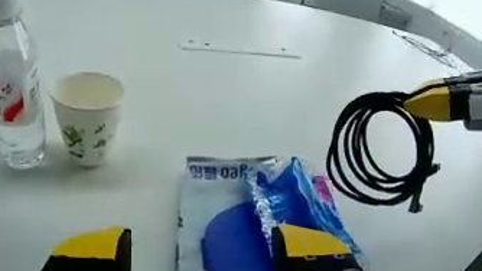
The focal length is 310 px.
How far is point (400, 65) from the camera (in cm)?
87.3
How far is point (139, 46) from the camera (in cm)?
57.9
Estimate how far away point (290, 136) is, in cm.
41.7
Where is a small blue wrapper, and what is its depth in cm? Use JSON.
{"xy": [302, 198], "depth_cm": 26.6}
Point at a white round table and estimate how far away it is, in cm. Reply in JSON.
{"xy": [165, 71], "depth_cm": 51.4}
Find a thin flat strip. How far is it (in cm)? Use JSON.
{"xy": [237, 48], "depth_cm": 66.9}
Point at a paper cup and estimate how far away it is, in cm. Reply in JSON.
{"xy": [87, 117], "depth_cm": 25.9}
